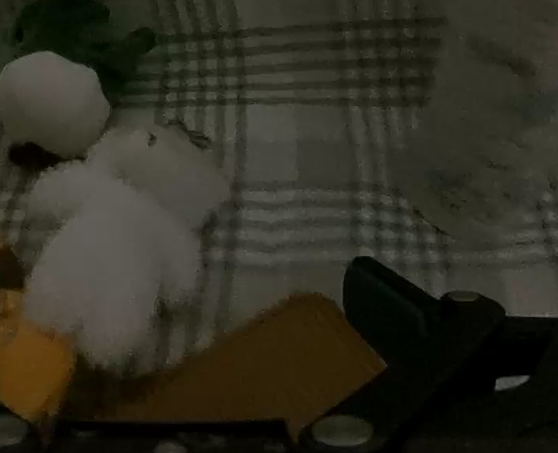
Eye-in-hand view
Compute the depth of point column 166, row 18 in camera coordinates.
294 mm.
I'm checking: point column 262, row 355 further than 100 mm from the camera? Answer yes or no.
Yes.
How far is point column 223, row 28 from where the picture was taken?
297 mm.
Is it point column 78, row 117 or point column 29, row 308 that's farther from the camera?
Point column 78, row 117.
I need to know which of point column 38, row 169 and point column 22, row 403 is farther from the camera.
Point column 38, row 169.
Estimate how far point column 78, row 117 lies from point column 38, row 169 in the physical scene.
40 mm.
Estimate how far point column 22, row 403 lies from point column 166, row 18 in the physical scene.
212 mm.
